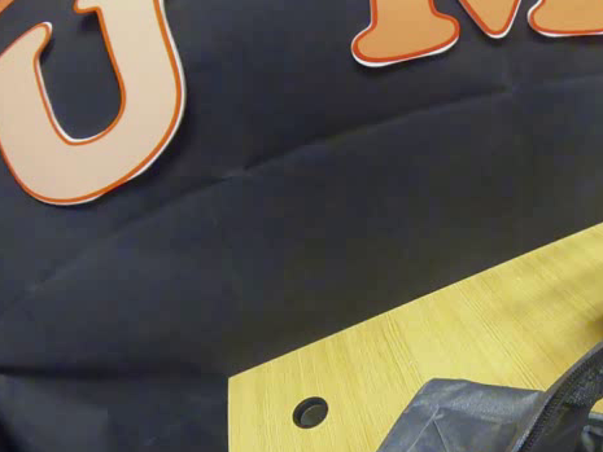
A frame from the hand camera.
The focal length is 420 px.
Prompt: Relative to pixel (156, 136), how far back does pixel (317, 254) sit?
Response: 0.116 m behind.

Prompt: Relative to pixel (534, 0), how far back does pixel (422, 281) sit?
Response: 0.220 m behind.

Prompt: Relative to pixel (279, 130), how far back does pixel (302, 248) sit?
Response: 0.090 m behind.

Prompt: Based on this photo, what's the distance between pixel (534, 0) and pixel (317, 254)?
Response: I get 0.484 m.

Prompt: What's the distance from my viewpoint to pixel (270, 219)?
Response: 0.544 m from the camera.

